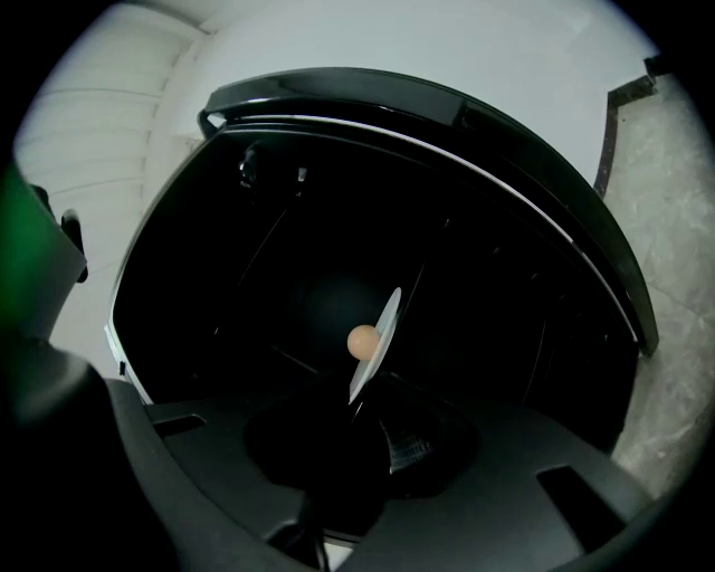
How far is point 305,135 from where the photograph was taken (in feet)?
0.482

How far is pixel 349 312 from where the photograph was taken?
0.411m

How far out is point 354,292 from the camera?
0.418 meters

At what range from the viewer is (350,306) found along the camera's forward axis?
0.413 metres

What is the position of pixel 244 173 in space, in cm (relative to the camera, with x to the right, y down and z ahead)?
(-18.3, -17.7, 20.6)

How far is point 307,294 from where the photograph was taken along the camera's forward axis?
41.6 cm

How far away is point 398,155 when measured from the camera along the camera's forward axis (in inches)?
5.40

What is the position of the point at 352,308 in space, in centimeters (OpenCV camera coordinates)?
(-1.9, 5.8, 41.2)

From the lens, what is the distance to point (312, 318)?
408 mm

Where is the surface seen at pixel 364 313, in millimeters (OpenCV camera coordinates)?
(12, 69, 411)

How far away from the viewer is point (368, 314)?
0.411 metres

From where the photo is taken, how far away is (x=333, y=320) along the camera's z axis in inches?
16.10
